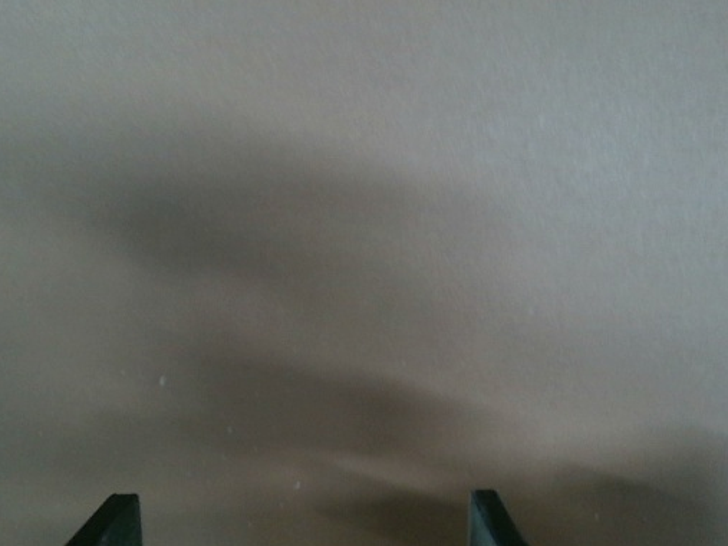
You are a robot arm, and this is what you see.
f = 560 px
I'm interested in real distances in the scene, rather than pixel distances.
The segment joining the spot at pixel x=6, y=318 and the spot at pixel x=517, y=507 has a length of 8.0 inches.
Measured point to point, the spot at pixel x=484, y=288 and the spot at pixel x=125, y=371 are 5.3 inches apart.
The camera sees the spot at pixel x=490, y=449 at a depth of 7.9 inches.
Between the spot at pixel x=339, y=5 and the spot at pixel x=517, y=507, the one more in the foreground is the spot at pixel x=339, y=5.
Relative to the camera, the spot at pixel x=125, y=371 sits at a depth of 8.0 inches.
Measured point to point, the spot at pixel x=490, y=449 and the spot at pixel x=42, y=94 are 7.8 inches apart.
